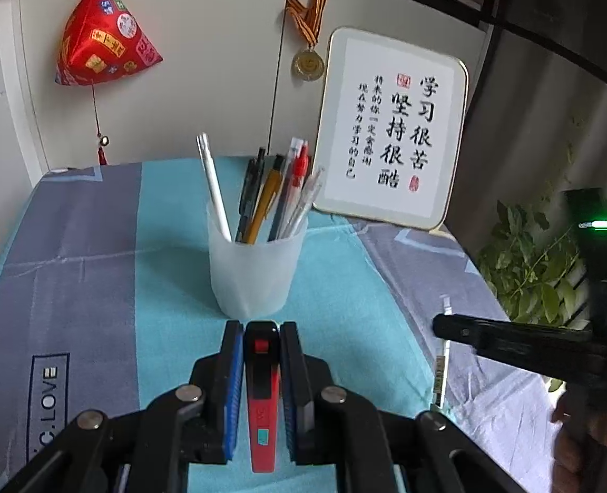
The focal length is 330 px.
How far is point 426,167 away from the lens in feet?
1.289

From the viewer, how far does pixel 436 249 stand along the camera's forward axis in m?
0.399

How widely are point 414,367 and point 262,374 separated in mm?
205

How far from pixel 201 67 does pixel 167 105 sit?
102 millimetres

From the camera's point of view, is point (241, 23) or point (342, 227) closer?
point (342, 227)

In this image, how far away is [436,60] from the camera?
34.8 centimetres

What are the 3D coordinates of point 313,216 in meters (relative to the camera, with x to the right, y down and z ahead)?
(0.012, -0.036, 0.396)

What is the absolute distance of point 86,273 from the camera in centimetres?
26.9

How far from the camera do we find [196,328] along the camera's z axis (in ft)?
0.847

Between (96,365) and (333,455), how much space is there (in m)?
0.229

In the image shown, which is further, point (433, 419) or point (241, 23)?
point (241, 23)

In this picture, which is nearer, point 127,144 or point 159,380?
point 159,380

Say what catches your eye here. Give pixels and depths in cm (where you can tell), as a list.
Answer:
- red pyramid-shaped ornament (106, 41): 33.8 cm
- medal (309, 63): 57.5 cm
- tablecloth (79, 286): 25.7 cm
- clear gel pen (443, 354)
- red utility knife (262, 396): 11.9 cm
- translucent pen cup (256, 270): 23.1 cm

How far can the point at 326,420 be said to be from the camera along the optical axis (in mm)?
75

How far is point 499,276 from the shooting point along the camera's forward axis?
21.37 inches

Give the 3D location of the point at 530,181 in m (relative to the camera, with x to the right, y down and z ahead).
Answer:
(0.570, -0.159, 0.645)

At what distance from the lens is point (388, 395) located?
0.809 ft

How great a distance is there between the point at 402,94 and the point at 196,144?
1.480ft
